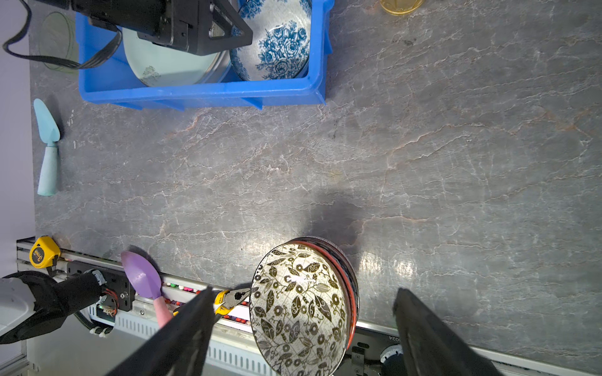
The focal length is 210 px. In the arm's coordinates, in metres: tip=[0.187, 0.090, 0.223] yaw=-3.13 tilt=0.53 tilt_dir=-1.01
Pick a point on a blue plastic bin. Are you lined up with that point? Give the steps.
Blue plastic bin: pixel (109, 84)
Where the gripper would land: (346, 215)
Error right in the image ~ -0.365 m
Error up in the image ~ 0.188 m
Image right, in the arm's axes = (cos(yaw), sin(yaw)) = (cos(-3.13), sin(-3.13)) = (-1.000, -0.012)
Image up, in the arm's axes = (-sin(yaw), cos(yaw)) = (0.012, -1.000)
Move = error right * image right + error up * image up = -0.365 * (-1.000, -0.012) + 0.188 * (0.012, -1.000) = (0.367, -0.184) m
New position = tip + move = (0.187, 0.090) + (0.367, -0.184) = (0.554, -0.094) m
Distance to move = sqrt(0.367**2 + (-0.184)**2) = 0.411 m
Lined up (within 0.02 m)? 0.411 >= 0.02, so no
